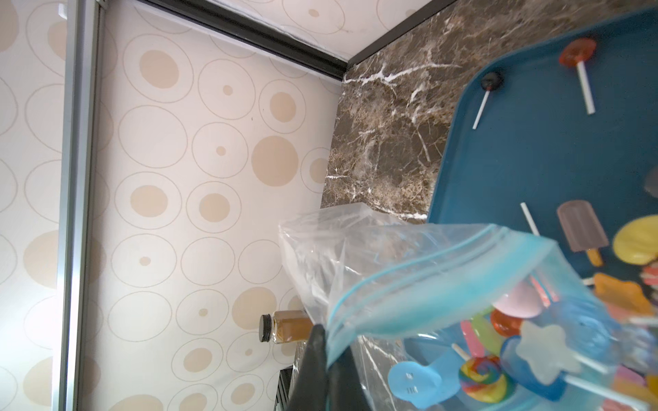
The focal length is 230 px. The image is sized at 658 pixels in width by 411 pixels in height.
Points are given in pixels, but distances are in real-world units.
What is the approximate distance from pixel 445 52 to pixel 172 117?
0.451 metres

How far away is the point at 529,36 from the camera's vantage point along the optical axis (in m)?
0.174

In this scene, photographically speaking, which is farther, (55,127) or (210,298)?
(210,298)

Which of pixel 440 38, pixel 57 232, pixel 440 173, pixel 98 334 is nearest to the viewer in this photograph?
pixel 440 173

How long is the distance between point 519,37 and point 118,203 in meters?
0.592

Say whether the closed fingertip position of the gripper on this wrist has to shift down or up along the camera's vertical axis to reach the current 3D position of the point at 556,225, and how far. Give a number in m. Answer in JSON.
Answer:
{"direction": "up", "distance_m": 0.038}

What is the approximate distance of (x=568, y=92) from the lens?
0.478 ft

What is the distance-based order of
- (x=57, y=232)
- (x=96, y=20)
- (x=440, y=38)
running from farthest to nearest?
(x=57, y=232) > (x=96, y=20) > (x=440, y=38)

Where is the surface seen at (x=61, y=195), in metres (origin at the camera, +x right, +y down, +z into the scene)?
(-0.420, -0.012, 0.363)

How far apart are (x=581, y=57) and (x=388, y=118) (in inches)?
7.68

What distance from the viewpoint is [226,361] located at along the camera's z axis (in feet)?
1.826

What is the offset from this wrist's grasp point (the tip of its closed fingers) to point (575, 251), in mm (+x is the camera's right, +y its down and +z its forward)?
(140, -26, 35)

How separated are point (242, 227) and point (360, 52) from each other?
41.2 centimetres

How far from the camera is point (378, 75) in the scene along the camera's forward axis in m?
0.353

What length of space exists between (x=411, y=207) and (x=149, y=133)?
0.462m

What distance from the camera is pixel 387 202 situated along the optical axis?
0.989 feet

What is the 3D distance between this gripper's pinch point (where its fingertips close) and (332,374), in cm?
2.7

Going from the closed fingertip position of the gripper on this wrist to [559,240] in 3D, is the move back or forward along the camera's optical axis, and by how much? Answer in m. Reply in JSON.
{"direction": "forward", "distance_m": 0.046}

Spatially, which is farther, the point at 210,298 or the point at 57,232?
the point at 210,298

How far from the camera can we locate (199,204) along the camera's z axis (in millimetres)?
470

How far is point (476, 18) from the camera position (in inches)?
8.46

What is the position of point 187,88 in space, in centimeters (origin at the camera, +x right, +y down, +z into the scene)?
(-26.0, -20.1, 42.7)

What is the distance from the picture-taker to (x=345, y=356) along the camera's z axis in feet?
0.245

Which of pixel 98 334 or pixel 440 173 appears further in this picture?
pixel 98 334

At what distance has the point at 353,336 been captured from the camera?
0.084 metres

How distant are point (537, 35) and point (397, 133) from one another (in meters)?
0.148

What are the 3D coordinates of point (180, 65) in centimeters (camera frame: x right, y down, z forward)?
(-26.7, -23.4, 41.7)
